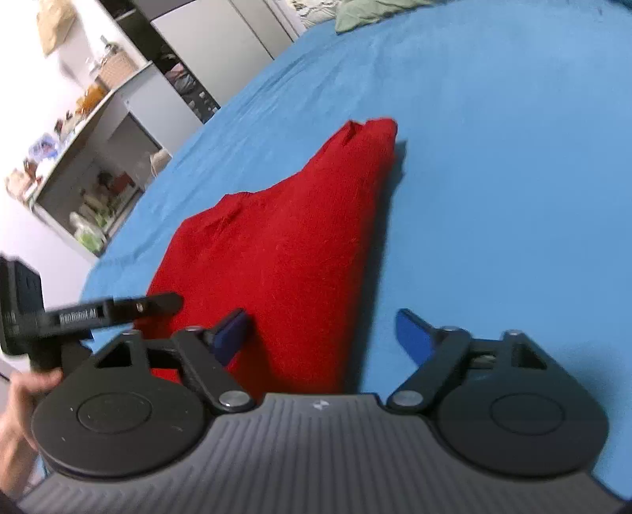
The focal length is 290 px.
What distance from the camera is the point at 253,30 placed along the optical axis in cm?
117.1

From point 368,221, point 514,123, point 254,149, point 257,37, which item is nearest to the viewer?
point 368,221

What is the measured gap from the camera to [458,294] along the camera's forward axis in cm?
13.9

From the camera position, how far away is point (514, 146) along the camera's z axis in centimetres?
17.6

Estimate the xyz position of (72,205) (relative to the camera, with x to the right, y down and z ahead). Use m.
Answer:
(-1.012, -0.148, 0.886)

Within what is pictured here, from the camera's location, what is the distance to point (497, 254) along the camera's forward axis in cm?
13.9

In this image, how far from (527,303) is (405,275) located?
0.072 meters

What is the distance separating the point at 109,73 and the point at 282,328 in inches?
42.39

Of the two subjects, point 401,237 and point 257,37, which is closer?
point 401,237

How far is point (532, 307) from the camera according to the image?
0.366 ft

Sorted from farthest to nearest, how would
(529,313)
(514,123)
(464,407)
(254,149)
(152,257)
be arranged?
1. (254,149)
2. (152,257)
3. (514,123)
4. (529,313)
5. (464,407)

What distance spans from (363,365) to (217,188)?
13.60 inches

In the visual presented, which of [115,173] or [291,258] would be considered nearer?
[291,258]

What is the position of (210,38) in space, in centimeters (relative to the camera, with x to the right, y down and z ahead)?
(-46.0, -86.3, 97.0)

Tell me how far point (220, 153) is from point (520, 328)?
1.738ft

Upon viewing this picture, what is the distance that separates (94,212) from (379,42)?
1152 mm

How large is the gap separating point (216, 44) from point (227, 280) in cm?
124.4

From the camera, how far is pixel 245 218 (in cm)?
23.7

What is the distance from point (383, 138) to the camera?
0.207m

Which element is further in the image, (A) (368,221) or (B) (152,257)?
(B) (152,257)

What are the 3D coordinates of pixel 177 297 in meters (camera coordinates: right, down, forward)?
(-0.106, 0.042, 0.200)

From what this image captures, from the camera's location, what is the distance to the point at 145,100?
738 mm

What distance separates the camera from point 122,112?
720mm
